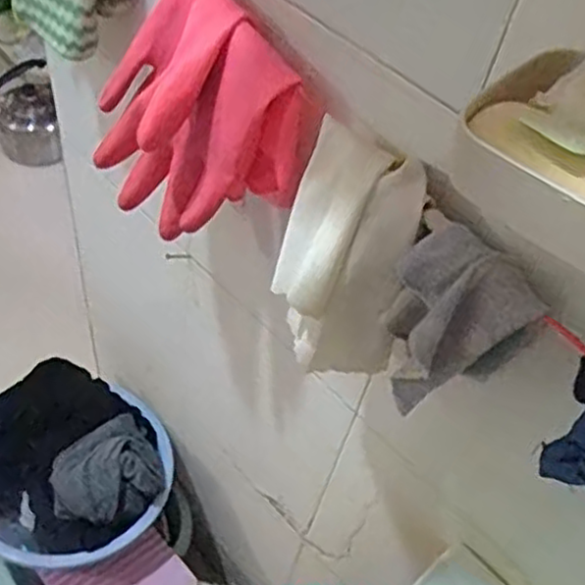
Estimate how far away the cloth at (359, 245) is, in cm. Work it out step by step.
Edges: (366, 136), (311, 372)
Real size ≈ 15.9 cm
Apparent size = √((366 - 311)² + (372 - 136)²) = 242 px
Focal length ≈ 720 px
Distance from the camera = focal length × real size / apparent size = 720 × 15.9 / 242 = 47.3 cm
